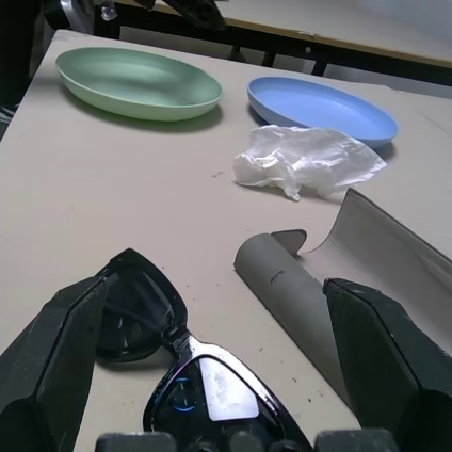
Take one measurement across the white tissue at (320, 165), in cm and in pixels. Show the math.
True span ≈ 12.5 cm
Edge pixels: (235, 161), (382, 168)
Apparent span = √((382 - 235)² + (168 - 161)²) = 147 px
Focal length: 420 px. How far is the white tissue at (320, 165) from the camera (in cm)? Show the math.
Distance = focal length × true span / apparent span = 420 × 12.5 / 147 = 35.7 cm
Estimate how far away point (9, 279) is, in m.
0.228
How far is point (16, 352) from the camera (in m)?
0.085
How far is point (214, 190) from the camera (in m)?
0.351
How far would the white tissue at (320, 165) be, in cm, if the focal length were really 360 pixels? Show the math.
Distance = focal length × true span / apparent span = 360 × 12.5 / 147 = 30.6 cm
